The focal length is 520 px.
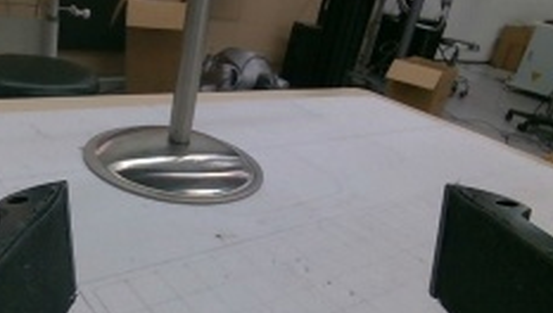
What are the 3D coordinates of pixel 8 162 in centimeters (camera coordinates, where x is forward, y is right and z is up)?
(36.0, -19.9, -0.4)

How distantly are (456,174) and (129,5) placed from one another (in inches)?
76.27

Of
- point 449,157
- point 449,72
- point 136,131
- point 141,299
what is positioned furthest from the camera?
point 449,72

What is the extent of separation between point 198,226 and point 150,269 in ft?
0.20

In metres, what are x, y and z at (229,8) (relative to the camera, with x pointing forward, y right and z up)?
(3.153, -0.296, 0.890)

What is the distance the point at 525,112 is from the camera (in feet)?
12.14

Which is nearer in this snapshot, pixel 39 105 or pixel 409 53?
pixel 39 105

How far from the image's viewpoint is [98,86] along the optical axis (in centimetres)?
131.3

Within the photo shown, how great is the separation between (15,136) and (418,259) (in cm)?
32.9

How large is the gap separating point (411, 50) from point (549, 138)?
1.08 metres

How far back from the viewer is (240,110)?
0.61 m

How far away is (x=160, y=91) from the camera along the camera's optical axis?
249.0 cm

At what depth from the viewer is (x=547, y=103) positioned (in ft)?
13.34

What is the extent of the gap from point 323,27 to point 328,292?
1.43 m

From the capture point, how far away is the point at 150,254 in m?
0.30

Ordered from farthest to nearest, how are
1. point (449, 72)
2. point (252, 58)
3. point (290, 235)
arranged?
point (449, 72), point (252, 58), point (290, 235)

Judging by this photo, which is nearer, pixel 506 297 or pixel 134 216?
pixel 506 297

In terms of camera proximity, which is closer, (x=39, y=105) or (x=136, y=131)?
(x=136, y=131)

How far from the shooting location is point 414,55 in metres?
3.95

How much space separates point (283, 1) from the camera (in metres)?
3.45

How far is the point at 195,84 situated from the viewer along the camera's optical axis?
0.41 meters

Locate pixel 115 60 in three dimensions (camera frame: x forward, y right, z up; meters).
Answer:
(2.673, -0.857, 0.510)

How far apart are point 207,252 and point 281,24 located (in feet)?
10.93
